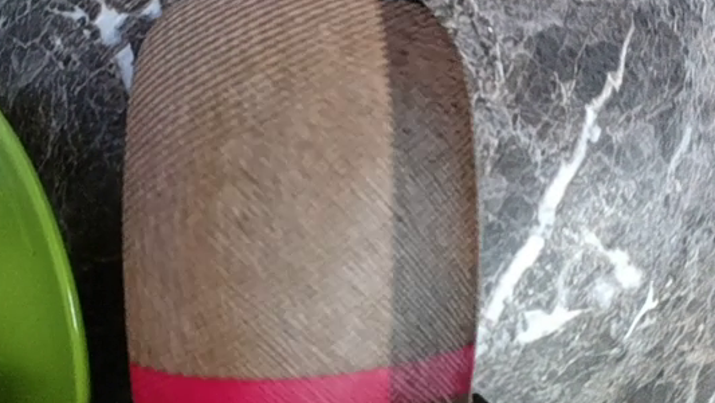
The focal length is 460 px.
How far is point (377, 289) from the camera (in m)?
0.067
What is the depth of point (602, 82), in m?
0.102
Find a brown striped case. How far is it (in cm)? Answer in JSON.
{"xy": [302, 219], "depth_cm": 6.7}
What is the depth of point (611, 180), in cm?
10.2
